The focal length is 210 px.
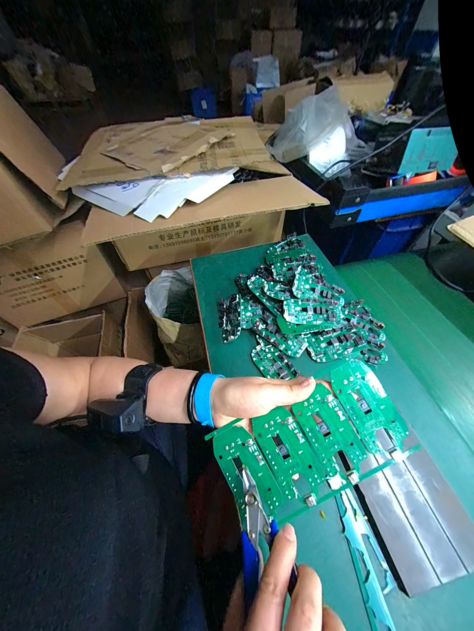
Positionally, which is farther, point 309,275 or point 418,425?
point 309,275

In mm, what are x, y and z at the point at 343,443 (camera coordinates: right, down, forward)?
(110, 132, 217)

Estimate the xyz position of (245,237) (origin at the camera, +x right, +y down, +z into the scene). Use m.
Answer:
(0.025, -0.244, 0.655)

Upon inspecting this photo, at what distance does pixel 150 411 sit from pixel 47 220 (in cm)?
46.5

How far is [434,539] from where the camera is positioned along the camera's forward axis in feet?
0.714

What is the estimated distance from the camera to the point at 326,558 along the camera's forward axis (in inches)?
8.70

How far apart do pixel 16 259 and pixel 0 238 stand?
5.95 inches

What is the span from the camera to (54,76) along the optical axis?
5.270 feet

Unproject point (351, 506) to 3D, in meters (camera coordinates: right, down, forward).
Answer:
(0.130, 0.217, 0.240)

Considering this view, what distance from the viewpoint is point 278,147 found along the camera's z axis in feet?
1.847

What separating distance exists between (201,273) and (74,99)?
2592 mm

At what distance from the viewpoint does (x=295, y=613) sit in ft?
0.432

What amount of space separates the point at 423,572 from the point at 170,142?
0.790m

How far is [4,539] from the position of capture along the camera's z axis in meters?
0.190

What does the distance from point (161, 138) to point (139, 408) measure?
58.8 centimetres

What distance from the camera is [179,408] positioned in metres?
0.244

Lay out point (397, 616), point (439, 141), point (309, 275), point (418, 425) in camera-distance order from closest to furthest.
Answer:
point (397, 616) < point (418, 425) < point (309, 275) < point (439, 141)

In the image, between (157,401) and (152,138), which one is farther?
(152,138)

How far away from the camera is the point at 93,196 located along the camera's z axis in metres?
0.434

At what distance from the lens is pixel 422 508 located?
0.231 meters

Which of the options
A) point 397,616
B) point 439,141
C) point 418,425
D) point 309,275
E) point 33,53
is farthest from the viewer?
point 33,53

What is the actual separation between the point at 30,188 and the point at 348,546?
0.714 m

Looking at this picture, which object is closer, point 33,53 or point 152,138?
point 152,138
